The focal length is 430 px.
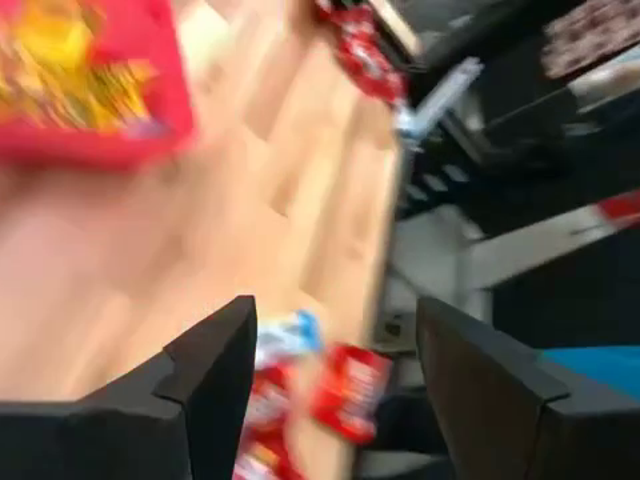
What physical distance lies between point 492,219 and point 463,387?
2.971m

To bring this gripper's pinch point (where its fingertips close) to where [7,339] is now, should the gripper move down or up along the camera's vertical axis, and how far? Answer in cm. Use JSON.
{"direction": "down", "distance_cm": 3.6}

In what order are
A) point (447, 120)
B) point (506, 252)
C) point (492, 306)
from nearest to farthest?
point (447, 120)
point (492, 306)
point (506, 252)

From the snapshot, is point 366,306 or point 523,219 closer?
point 366,306

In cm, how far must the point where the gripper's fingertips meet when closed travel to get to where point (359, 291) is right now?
36.1

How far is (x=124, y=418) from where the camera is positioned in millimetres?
39

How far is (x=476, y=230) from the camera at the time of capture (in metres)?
2.919

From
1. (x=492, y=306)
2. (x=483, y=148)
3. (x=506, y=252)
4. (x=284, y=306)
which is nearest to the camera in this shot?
(x=284, y=306)

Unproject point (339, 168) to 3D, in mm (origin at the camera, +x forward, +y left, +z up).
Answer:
(511, -22, 84)

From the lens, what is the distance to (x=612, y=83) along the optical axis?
2340 millimetres

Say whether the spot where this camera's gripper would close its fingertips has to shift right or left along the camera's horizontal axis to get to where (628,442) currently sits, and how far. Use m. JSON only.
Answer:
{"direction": "right", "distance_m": 0.028}

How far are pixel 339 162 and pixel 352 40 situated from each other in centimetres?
19.8

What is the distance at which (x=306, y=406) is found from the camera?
0.366 meters

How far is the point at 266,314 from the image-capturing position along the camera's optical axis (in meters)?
0.370

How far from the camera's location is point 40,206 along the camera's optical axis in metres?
0.269

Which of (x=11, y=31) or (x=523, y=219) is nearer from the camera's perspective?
(x=11, y=31)

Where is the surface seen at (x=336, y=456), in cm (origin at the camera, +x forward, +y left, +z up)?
(37.5, -1.4, -18.9)

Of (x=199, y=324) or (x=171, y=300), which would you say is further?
(x=171, y=300)

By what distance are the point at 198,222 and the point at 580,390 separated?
0.320 meters

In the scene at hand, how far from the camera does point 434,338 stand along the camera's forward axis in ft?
0.306

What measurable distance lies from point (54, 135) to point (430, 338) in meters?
0.238

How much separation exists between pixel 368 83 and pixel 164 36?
1.161 feet

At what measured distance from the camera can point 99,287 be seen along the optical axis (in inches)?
11.02

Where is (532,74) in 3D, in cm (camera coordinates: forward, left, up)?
(325.4, -157.1, 122.8)

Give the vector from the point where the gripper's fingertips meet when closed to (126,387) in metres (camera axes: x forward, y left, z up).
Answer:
(-0.050, 0.033, -0.001)

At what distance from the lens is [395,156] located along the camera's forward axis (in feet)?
2.012

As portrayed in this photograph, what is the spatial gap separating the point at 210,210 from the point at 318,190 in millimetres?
144
